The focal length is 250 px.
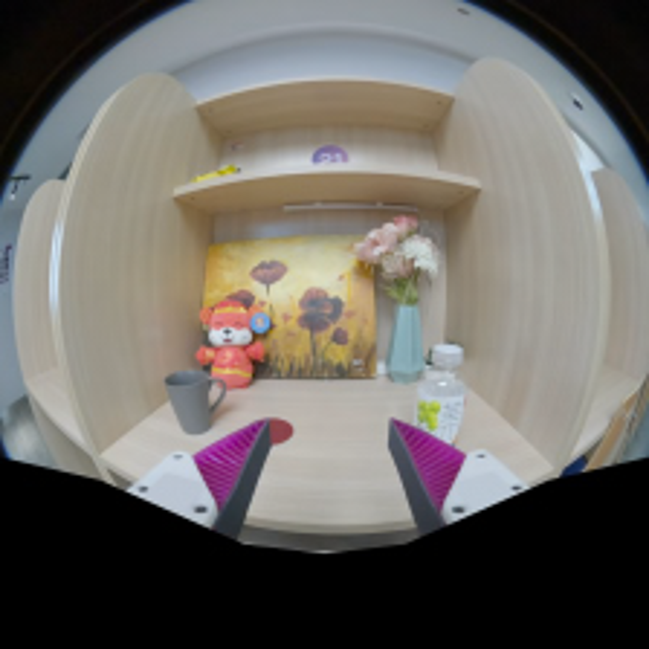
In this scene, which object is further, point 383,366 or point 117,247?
point 383,366

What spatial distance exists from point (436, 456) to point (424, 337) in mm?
711

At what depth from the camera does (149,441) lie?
1.098 feet

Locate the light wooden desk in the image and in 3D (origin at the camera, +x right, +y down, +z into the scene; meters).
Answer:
(325, 441), at (0.001, 0.200, 0.397)

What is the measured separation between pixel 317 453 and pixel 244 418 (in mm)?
182

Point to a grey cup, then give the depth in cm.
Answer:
(192, 398), 37.0 cm

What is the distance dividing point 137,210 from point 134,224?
0.107ft

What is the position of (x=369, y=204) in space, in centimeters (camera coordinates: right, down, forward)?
(13.0, -35.1, 68.1)

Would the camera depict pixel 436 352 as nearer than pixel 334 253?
Yes

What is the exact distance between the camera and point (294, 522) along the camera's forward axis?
221mm

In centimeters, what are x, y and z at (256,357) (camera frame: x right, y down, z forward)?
(-17.5, 8.7, 62.5)

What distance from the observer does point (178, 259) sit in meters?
0.56

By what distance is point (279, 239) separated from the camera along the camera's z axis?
2.309 ft

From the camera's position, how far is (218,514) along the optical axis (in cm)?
6.2

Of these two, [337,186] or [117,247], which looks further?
[337,186]

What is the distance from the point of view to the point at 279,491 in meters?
0.28

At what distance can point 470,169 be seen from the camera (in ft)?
1.53

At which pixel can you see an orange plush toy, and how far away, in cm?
(230, 346), 59.6 cm

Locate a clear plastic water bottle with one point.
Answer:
(441,392)

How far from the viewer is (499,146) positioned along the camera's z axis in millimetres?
315

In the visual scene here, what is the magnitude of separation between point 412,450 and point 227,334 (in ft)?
1.79

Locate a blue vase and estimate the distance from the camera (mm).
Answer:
(404, 340), 611 mm
